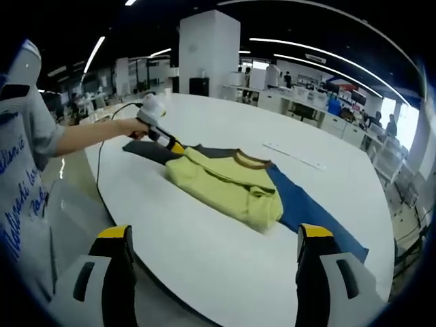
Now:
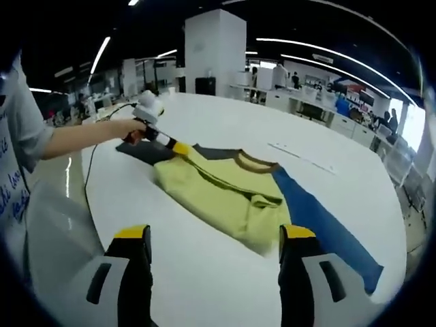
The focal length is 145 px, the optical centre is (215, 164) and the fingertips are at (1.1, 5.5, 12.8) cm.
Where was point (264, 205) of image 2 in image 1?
[260, 195]
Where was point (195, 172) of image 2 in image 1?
[201, 169]
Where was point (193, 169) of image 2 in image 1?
[199, 167]
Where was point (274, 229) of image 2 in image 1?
[270, 212]
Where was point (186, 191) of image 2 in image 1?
[195, 184]
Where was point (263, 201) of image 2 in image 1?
[259, 191]
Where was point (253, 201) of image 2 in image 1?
[252, 191]
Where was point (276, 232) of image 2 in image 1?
[272, 215]
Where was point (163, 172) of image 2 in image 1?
[174, 169]
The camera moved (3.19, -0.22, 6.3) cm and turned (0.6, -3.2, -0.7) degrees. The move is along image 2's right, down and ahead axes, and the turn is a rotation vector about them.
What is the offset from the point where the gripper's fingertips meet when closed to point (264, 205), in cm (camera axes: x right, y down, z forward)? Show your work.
Match in image 1: (260, 195)
Lens distortion: small
Corrected for the turn = (260, 195) rotated by (-0.6, 3.2, 0.7) degrees = (269, 198)
Parallax in y = 198 - 205 = -7 px, too small to triangulate
Depth ≈ 26.9 cm
Right of the camera ≈ 9.9 cm
Down from the camera ≈ 8.3 cm
From the fingertips = (right, down, depth) - fingertips = (9.9, 8.3, 26.9) - (1.1, 5.5, 12.8) = (8.8, 2.8, 14.1) cm
If I closed now, would that point be between the fingertips? no
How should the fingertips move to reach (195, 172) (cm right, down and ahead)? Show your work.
Match in image 1: (201, 169)
Lens distortion: small
Corrected for the turn = (201, 169) rotated by (-0.6, 3.2, 0.7) degrees = (209, 170)
Parallax in x = 209 - 195 = 14 px
Pixels from centre = 209 - 215 = -6 px
Depth = (focal length · move right - pixels from centre · move ahead) / parallax = (145 · 3.19 - (-6) · 6.3) / 14 = (462.55 - (-37.8)) / 14 = 500.35 / 14 = 35.7 cm
Right of the camera = (x - centre x) · depth / focal length = (195 - 215) · 35.7 / 145 = -4.9 cm
Down from the camera = (y - centre y) · depth / focal length = (172 - 164) · 35.7 / 145 = 2.0 cm
From the fingertips = (right, down, depth) - fingertips = (-4.9, 2.0, 35.7) - (1.1, 5.5, 12.8) = (-6.0, -3.5, 22.9) cm
If I closed now, would that point be between the fingertips? no
